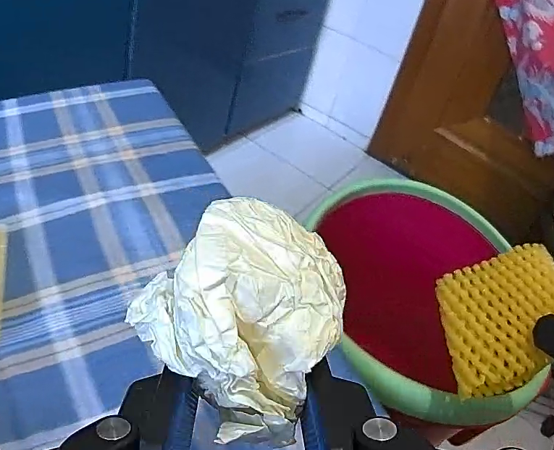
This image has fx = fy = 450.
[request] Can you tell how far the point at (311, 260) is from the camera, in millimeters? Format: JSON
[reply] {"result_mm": 101}
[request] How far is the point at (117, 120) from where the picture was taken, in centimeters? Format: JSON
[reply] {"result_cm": 37}
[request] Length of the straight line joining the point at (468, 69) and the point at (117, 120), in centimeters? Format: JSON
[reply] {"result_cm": 109}
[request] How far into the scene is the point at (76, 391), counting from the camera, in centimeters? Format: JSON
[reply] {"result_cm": 20}
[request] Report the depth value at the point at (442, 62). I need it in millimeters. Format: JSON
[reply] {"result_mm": 1178}
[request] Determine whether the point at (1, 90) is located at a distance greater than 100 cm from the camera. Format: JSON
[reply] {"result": false}
